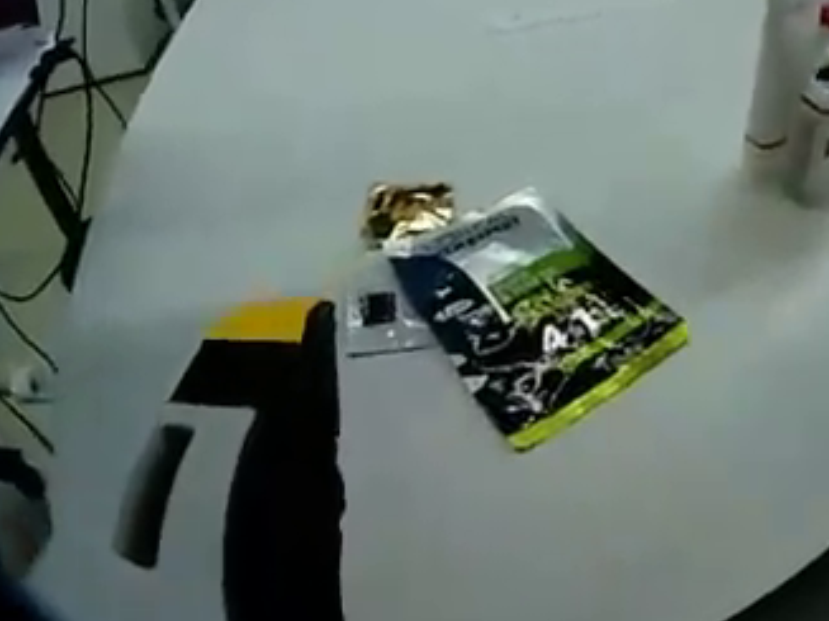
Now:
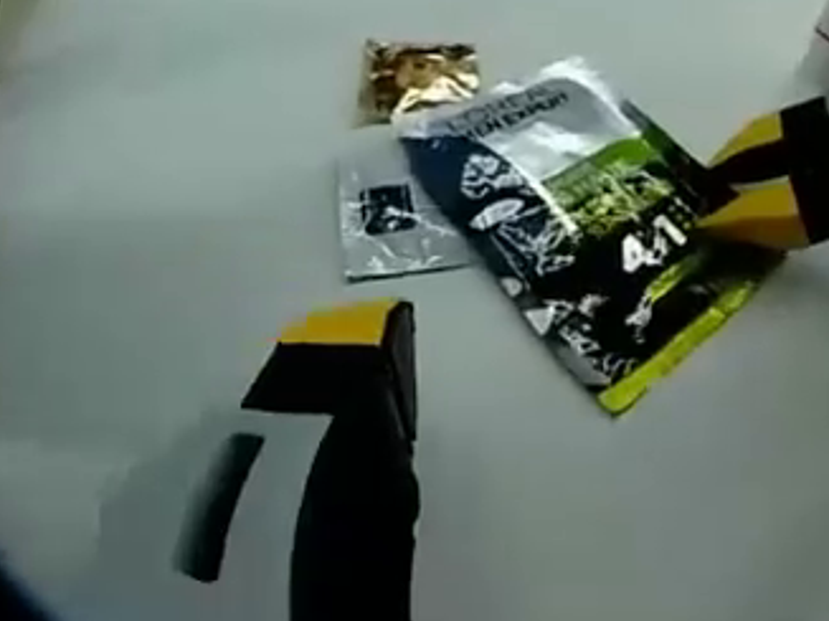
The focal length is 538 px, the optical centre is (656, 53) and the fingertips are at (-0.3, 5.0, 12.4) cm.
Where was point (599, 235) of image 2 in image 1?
[527, 325]
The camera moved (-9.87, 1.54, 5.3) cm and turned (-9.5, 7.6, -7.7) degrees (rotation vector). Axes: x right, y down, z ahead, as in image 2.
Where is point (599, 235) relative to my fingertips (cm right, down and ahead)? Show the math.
In image 1: (527, 325)
Lens distortion: too large to triangulate
Estimated depth ≈ 21.6 cm
Right of the camera ≈ -2.4 cm
Down from the camera ≈ 7.7 cm
From the fingertips = (right, down, depth) - fingertips = (-2.4, 7.7, 21.6) - (-0.3, 5.0, 12.4) = (-2.1, 2.7, 9.2) cm
Would the fingertips close on that exact spot? no
